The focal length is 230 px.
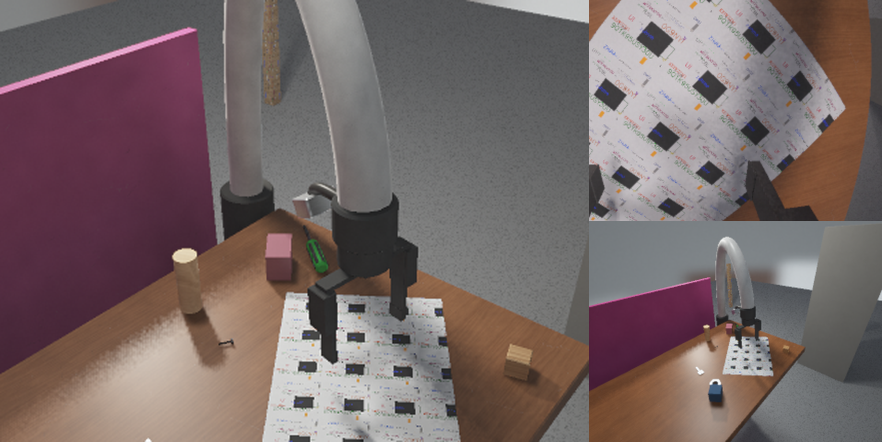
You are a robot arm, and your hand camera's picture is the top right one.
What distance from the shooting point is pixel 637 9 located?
0.479ft

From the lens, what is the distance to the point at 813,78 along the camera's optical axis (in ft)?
0.654

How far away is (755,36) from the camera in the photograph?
0.175 meters

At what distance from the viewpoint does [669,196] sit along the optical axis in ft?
0.666

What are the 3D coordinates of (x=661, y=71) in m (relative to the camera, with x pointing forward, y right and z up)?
(0.165, -0.055, 0.031)

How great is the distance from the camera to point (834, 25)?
0.188m

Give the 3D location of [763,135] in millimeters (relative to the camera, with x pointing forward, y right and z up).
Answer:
(205, 26, -22)

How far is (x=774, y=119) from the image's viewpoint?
202mm

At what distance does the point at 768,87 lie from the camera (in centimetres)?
19.1

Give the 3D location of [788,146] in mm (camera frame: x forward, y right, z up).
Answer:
(216, 52, -33)

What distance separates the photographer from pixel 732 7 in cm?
16.4

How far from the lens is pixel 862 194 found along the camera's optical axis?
1716mm
